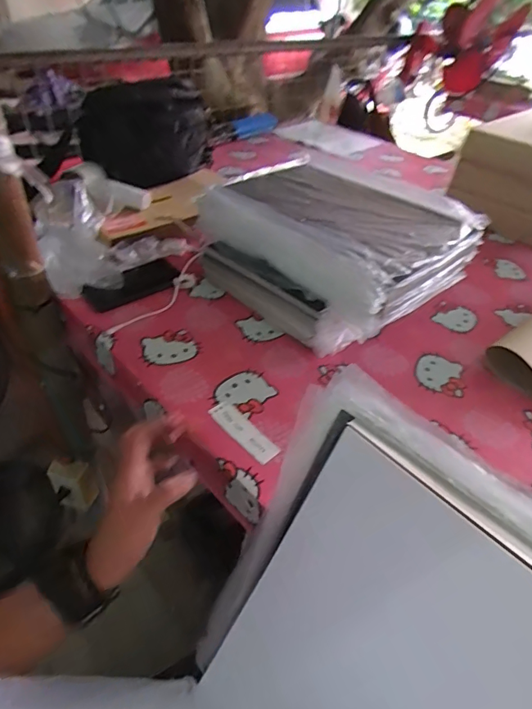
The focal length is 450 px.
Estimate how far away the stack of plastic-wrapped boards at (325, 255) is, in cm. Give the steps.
Opposite edges: (198, 225), (488, 225)
True span ≈ 50.9 cm
Apparent span = 488 - 198 = 290 px
Distance from the camera = focal length × true span / apparent span = 450 × 50.9 / 290 = 79.0 cm
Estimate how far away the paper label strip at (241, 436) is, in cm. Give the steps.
Opposite edges: (215, 405), (272, 459)
True span ≈ 10.0 cm
Apparent span = √((272 - 215)² + (459 - 405)²) = 79 px
Distance from the camera = focal length × true span / apparent span = 450 × 10.0 / 79 = 57.0 cm
